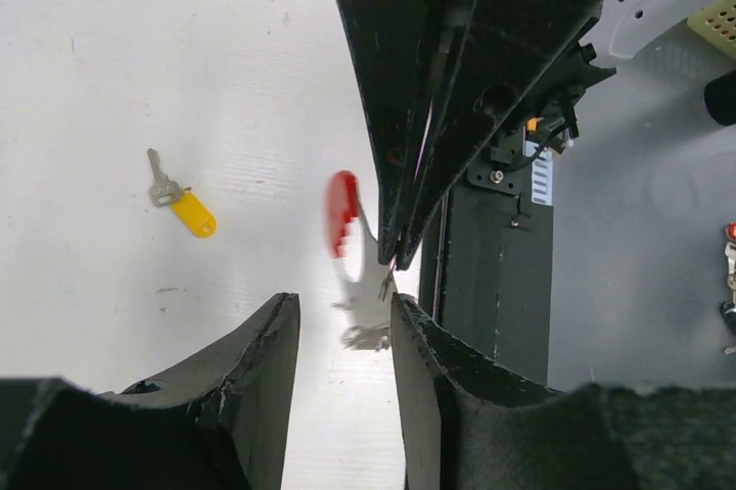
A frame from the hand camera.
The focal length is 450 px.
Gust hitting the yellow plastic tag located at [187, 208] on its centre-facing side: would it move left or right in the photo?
Left
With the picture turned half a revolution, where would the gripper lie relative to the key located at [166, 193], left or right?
Left
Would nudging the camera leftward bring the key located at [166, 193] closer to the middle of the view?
Yes
